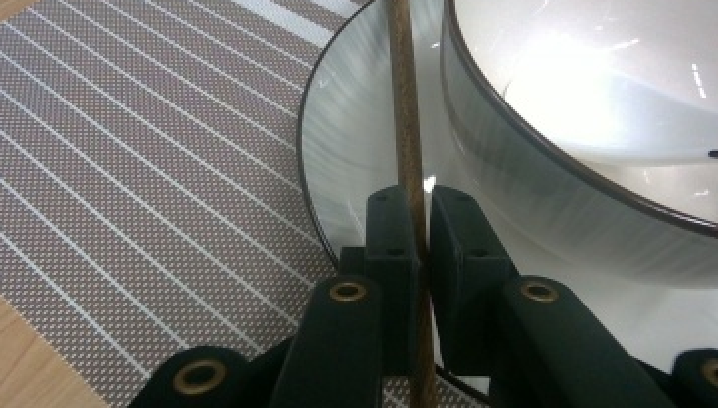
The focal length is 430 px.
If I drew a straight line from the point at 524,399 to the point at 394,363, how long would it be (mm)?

25 mm.

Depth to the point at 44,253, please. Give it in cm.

15.3 cm.

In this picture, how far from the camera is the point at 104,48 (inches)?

8.0 in.

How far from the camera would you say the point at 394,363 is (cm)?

8.0 cm.

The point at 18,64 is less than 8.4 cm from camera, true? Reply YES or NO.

NO.

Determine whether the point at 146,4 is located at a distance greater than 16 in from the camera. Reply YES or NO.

NO.

